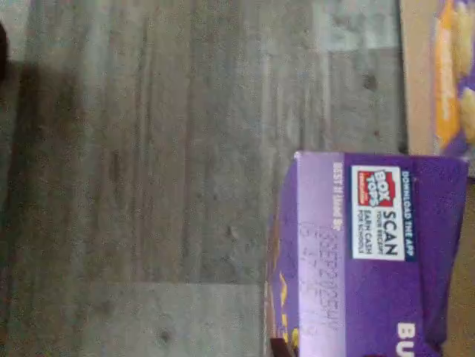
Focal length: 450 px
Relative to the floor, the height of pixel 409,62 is 2.7 inches.
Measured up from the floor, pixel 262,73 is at 0.0 inches.
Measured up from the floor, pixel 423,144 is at 2.7 inches.
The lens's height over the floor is 17.8 inches.
